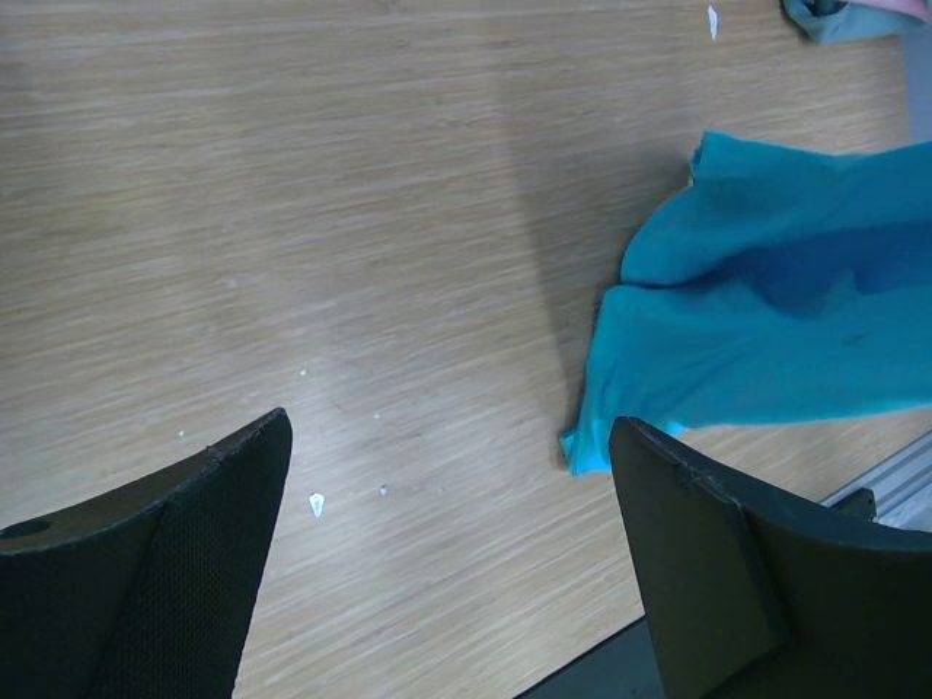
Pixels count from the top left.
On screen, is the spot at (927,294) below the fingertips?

No.

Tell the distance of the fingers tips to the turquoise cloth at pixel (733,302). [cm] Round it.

32 centimetres.

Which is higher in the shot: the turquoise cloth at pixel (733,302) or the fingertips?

The turquoise cloth at pixel (733,302).

